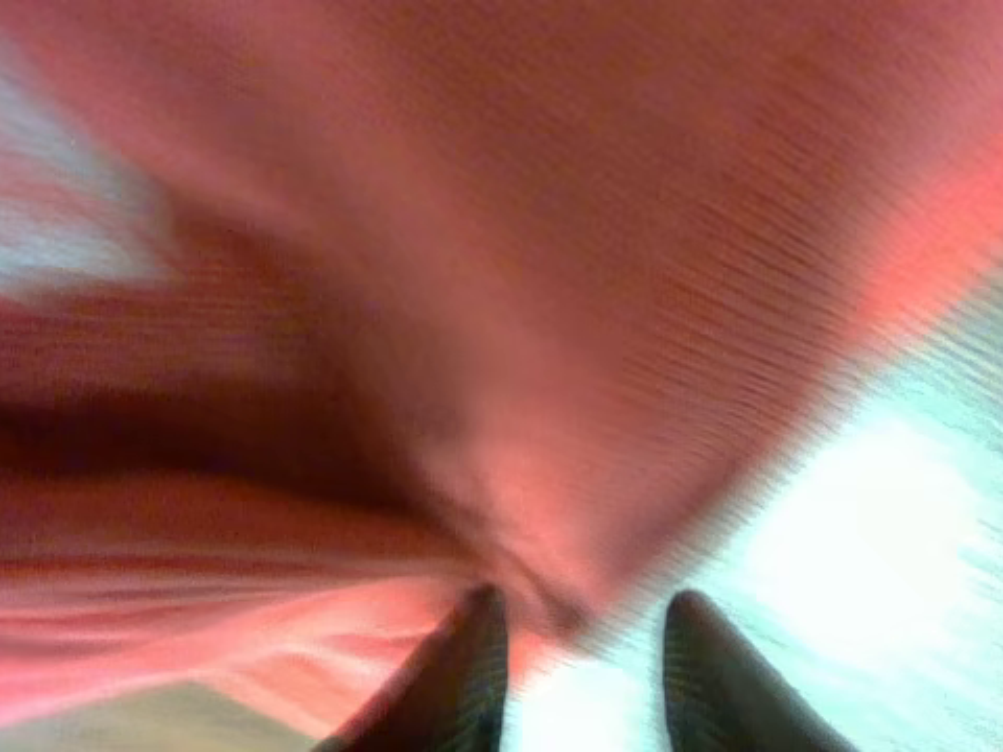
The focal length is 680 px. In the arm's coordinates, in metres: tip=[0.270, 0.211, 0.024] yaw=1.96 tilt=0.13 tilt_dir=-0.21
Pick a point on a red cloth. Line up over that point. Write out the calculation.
Red cloth: at (554, 218)
Going straight down, the gripper lands at: (596, 479)
Gap right in the image ≈ -0.007 m
Gap up in the image ≈ 0.048 m
Image right, in the arm's axes = (cos(yaw), sin(yaw)) = (cos(1.96), sin(1.96)) = (-0.379, 0.925)
Image up, in the arm's axes = (-sin(yaw), cos(yaw)) = (-0.925, -0.379)
Move = gap right × image right + gap up × image up = -0.007 × (-0.379, 0.925) + 0.048 × (-0.925, -0.379) = (-0.042, -0.025) m
Target = tip + move = (0.270, 0.211) + (-0.042, -0.025) = (0.228, 0.186) m
Length of the move = √((-0.042)² + (-0.025)²) = 0.049 m
Lined up before moving (within 0.02 m)? 0.049 ≥ 0.02, so no
